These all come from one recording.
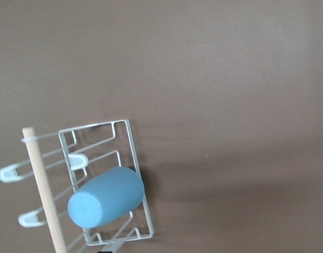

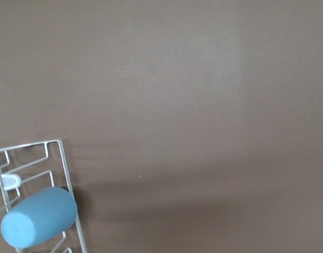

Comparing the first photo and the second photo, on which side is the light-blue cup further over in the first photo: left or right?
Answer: Right
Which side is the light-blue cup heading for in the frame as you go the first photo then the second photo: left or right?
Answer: Left
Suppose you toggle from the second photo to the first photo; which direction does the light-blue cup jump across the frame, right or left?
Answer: Right
